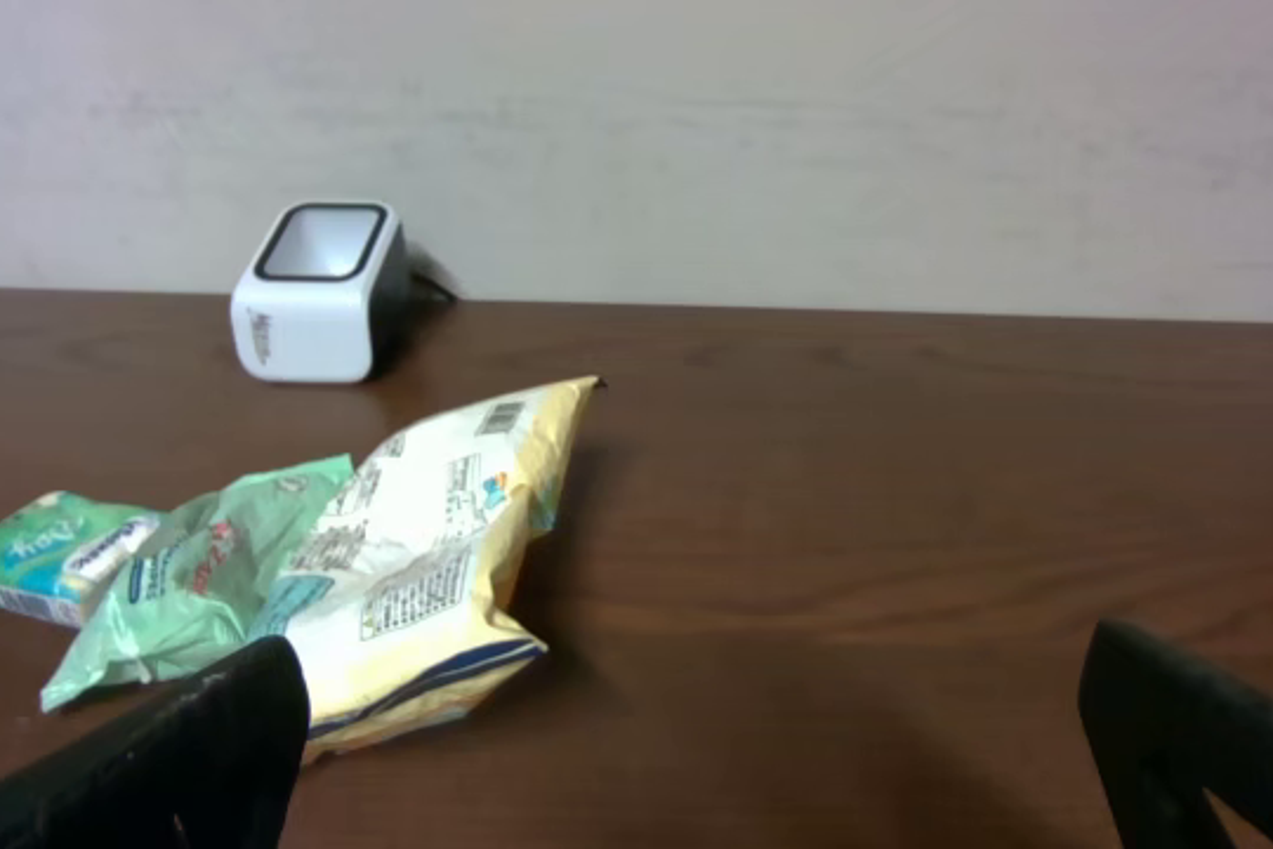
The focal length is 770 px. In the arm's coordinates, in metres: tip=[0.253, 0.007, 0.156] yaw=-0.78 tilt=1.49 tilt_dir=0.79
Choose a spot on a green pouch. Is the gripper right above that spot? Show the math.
Green pouch: at (173, 616)
Spot straight below the gripper: below the picture
Offset right in the picture ≈ -0.184 m
Offset up in the picture ≈ 0.137 m
Picture right, in the arm's axes = (cos(yaw), sin(yaw)) = (cos(-0.78), sin(-0.78)) = (0.711, -0.703)
Picture up, in the arm's axes = (-sin(yaw), cos(yaw)) = (0.703, 0.711)
Move = offset right × picture right + offset up × picture up = -0.184 × (0.711, -0.703) + 0.137 × (0.703, 0.711) = (-0.035, 0.227) m
New position = tip + move = (0.253, 0.007) + (-0.035, 0.227) = (0.218, 0.234) m
Distance to move = √((-0.035)² + 0.227²) = 0.230 m
Lined up (within 0.02 m)? 0.230 ≥ 0.02, so no
